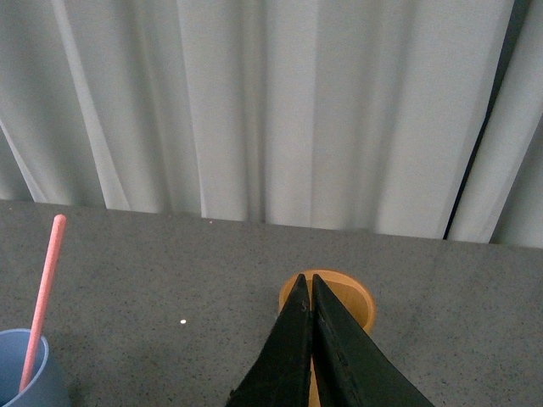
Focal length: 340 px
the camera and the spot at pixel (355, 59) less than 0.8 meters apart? Yes
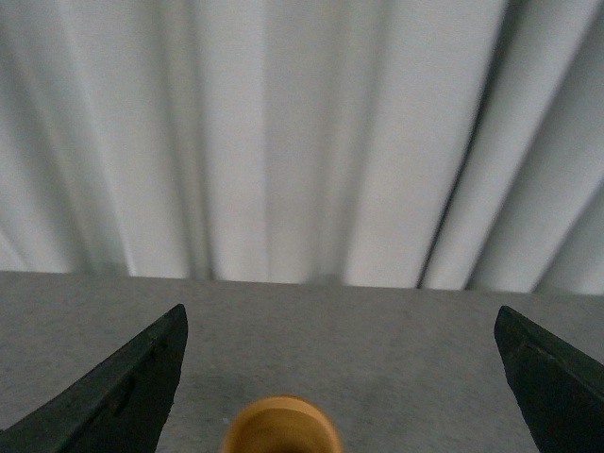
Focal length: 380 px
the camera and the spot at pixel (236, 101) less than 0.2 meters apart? No
